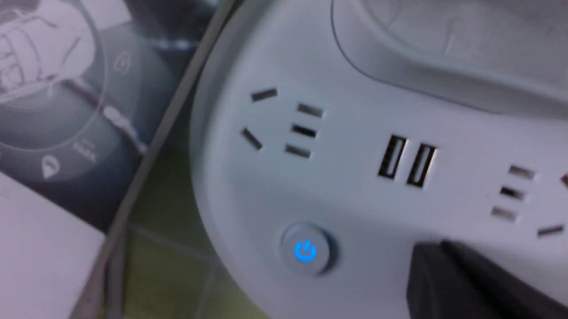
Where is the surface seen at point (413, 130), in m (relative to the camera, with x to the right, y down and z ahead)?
(0.035, -0.011, 0.117)

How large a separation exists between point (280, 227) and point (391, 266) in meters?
0.036

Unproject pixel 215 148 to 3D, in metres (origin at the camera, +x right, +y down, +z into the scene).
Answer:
(-0.023, -0.006, 0.124)

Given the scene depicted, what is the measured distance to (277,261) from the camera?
12.7 cm

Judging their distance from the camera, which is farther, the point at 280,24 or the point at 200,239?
the point at 200,239

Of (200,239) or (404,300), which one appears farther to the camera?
(200,239)

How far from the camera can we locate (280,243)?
125mm

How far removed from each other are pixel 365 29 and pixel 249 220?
6.6 centimetres

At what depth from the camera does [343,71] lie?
0.379 ft

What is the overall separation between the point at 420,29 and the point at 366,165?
0.041 meters

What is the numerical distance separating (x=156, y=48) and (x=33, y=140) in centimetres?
4.7

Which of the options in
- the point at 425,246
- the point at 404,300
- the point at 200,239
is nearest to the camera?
the point at 425,246

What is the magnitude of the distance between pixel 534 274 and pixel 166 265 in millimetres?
132

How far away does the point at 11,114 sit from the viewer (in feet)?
0.389

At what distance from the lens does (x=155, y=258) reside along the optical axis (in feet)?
0.543

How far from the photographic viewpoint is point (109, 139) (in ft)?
0.384

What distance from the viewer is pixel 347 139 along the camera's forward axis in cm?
11.9

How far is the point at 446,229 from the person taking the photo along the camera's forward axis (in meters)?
0.121

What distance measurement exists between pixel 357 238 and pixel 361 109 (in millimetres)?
39

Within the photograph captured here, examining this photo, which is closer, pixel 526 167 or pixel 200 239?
pixel 526 167

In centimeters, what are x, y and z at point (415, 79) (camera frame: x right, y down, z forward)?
(3.5, -2.4, 11.4)

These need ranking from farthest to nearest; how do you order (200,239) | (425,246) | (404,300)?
1. (200,239)
2. (404,300)
3. (425,246)

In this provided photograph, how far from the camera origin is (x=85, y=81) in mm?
115
